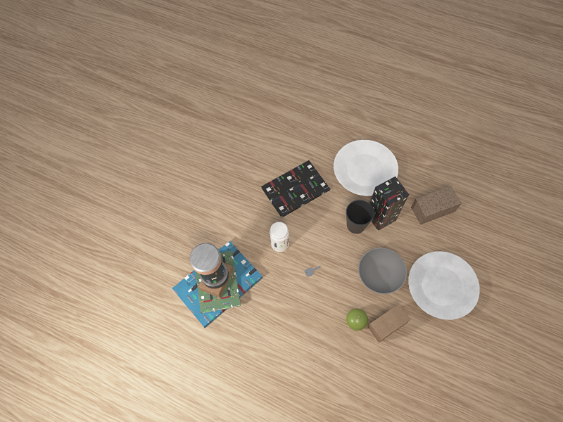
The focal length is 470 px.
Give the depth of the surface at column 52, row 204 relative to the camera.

about 1.68 m

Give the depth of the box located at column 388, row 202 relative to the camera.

about 1.43 m

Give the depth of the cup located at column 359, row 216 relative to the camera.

about 1.62 m

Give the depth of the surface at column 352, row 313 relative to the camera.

about 1.44 m

